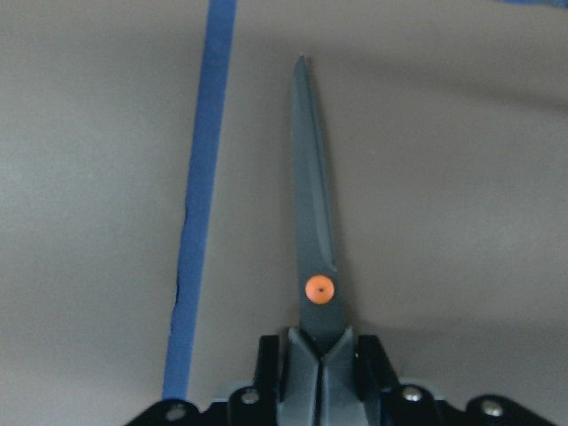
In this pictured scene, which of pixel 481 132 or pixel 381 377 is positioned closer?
pixel 381 377

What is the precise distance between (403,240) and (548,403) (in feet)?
0.276

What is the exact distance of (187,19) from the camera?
14.9 cm

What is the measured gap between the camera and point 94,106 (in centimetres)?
15.5

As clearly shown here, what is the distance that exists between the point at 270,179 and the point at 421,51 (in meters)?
0.070

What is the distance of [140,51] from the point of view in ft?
0.497

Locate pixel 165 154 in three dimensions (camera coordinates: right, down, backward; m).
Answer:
(-0.046, -0.022, -0.155)

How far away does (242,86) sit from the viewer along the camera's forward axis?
15.0 centimetres

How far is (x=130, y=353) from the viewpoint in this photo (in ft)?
0.540

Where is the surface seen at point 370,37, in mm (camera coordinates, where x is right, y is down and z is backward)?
(29, -62, -145)

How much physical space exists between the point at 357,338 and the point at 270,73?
0.105 meters

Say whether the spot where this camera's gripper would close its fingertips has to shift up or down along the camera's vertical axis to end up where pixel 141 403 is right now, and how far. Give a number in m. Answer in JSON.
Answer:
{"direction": "down", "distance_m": 0.019}

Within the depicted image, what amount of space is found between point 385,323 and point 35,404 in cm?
14.8

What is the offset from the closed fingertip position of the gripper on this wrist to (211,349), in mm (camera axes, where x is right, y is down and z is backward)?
(-42, -4, -1)

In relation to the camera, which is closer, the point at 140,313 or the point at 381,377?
the point at 381,377

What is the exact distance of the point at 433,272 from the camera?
0.153 metres

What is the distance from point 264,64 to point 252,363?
0.374ft

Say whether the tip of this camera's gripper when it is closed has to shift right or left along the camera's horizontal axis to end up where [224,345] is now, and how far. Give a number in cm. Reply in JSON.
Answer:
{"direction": "left", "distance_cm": 3.7}

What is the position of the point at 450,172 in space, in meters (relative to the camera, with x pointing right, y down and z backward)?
(0.059, -0.014, -0.148)

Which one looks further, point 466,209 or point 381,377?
point 466,209

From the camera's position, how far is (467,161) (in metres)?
0.147

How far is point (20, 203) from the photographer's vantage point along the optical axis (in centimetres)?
16.1

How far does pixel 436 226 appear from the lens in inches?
5.93

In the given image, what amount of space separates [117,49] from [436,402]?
158 mm

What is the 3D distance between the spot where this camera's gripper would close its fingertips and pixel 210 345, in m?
0.043
